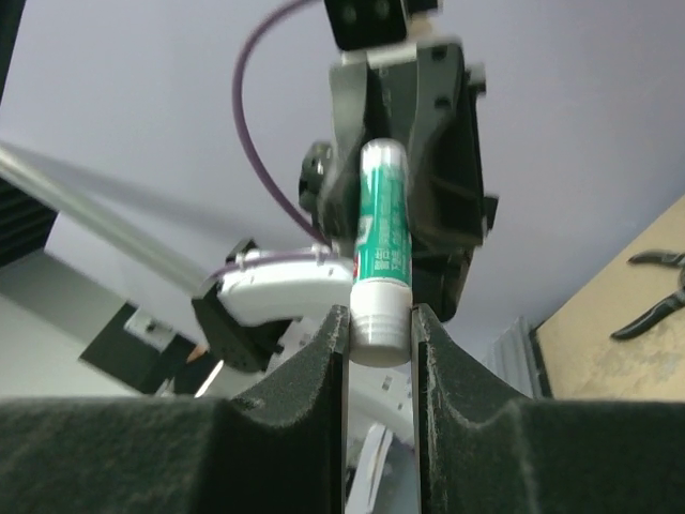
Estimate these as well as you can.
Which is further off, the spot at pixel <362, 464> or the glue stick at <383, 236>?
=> spot at pixel <362, 464>
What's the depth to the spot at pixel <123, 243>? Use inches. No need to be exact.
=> 34
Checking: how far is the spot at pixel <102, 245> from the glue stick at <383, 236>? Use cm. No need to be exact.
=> 112
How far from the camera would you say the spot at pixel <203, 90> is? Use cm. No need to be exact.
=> 73
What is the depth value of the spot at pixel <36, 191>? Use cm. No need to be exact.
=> 86
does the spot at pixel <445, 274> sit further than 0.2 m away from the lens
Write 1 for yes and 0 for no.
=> 1
